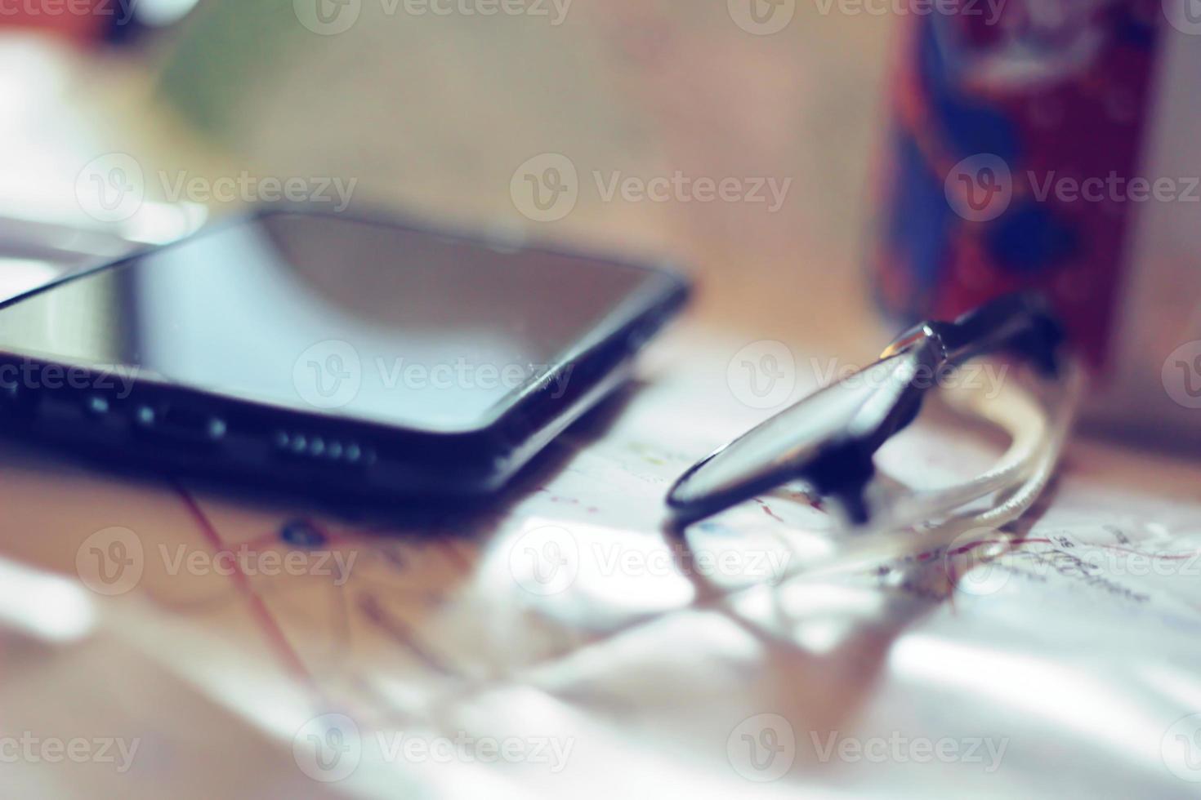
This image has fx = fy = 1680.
what depth is the eyeglasses at
A: 424 millimeters B: 796 millimeters
-> A
